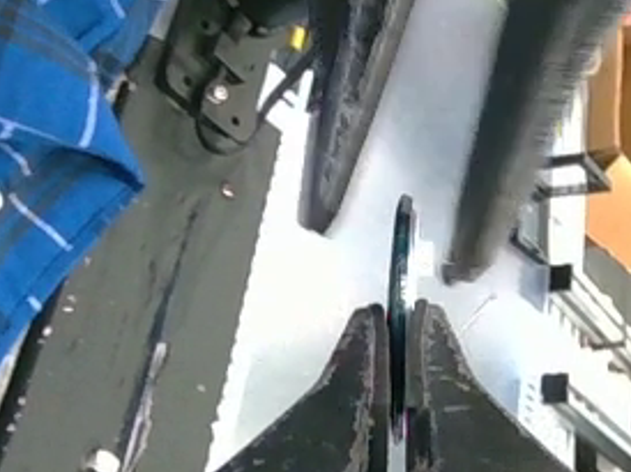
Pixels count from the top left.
The image puts point x=173, y=275 at a depth of 18.7 in.
In this image, the depth of point x=81, y=104 is roughly 16.0 in.
When point x=365, y=217 and point x=102, y=63 are compared by camera distance, the farther is point x=365, y=217.
